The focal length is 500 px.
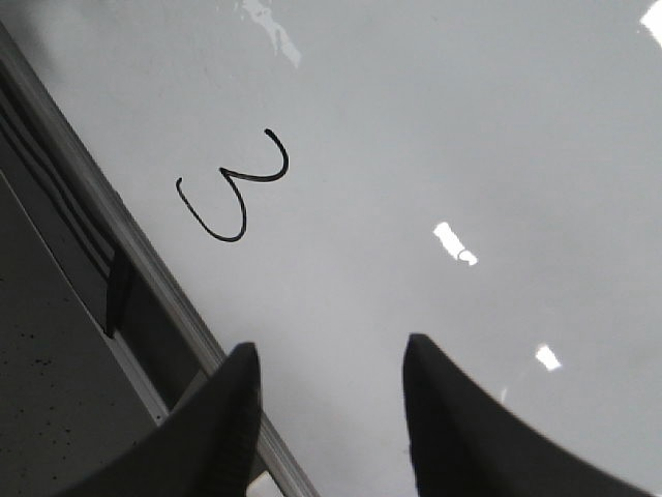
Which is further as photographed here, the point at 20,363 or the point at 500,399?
the point at 20,363

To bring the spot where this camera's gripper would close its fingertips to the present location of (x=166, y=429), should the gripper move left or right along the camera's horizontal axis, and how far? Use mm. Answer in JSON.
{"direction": "left", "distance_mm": 27}

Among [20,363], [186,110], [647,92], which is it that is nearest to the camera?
[647,92]

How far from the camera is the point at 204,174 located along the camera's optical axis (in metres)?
0.357

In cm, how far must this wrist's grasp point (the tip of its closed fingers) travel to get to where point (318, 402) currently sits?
23.1

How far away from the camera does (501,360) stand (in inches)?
11.59

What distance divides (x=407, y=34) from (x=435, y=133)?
62 mm

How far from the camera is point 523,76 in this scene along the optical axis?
28.3cm

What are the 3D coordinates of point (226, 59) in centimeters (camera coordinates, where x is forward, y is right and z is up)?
(34.8, -7.5, 12.2)

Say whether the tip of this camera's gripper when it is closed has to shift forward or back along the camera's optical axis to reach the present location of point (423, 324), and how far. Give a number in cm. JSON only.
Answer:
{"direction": "forward", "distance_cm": 19.1}

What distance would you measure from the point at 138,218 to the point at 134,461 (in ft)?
1.090

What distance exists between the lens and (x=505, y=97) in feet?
0.941

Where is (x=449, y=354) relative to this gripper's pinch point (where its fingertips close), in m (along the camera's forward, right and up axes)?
(0.187, 0.068, -0.038)

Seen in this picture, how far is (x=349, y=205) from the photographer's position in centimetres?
32.2

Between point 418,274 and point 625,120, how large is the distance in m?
0.137

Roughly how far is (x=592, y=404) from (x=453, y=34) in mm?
221

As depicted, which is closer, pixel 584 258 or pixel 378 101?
pixel 584 258

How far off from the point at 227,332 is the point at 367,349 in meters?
0.103

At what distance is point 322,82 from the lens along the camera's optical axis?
1.068 ft

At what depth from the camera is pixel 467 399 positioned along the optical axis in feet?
0.282

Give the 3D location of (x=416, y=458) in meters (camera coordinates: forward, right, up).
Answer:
(0.107, 0.017, -0.046)

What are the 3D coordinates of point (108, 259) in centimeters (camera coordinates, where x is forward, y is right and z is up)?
(54.4, -24.2, -2.3)

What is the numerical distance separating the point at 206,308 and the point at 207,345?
26 millimetres

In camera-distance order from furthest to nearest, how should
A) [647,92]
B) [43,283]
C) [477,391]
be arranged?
[43,283] → [647,92] → [477,391]

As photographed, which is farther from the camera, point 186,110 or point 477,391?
point 186,110

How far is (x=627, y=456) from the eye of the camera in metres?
0.274

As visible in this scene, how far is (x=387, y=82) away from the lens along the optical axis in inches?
12.24
